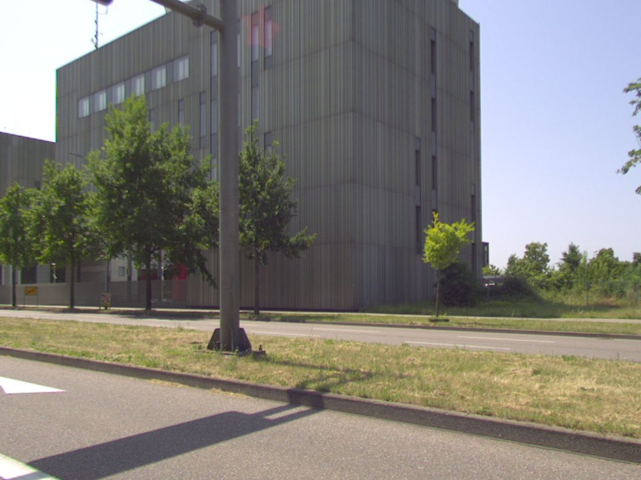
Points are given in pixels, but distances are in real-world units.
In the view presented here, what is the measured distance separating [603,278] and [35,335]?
166 feet

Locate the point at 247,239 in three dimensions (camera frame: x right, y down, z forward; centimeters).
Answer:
(-374, 0, 3018)

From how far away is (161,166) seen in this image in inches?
1483

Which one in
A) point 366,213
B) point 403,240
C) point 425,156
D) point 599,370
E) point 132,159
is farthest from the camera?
point 425,156

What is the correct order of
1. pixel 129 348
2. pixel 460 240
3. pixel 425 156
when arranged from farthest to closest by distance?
pixel 425 156 > pixel 460 240 > pixel 129 348

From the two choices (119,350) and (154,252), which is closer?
(119,350)

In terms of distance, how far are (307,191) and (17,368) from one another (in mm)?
28035

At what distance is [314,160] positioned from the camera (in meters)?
37.0

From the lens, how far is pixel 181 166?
39468mm

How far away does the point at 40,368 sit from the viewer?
10233mm

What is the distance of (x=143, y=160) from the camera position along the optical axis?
33.0 m

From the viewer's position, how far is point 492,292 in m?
42.7

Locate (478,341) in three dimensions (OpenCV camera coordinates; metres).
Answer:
(4.26, 2.67, 15.18)

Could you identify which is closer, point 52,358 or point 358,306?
point 52,358

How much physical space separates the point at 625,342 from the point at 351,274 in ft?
67.0

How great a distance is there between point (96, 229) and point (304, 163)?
14155 mm

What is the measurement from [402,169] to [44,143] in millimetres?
61302

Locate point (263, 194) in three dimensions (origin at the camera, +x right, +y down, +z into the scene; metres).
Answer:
(-2.77, -2.20, 28.96)

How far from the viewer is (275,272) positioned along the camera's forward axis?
1531 inches

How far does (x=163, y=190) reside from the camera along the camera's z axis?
3495cm

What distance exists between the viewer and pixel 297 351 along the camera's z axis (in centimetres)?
986

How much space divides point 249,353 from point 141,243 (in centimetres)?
2633

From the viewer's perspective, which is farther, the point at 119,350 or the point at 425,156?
the point at 425,156
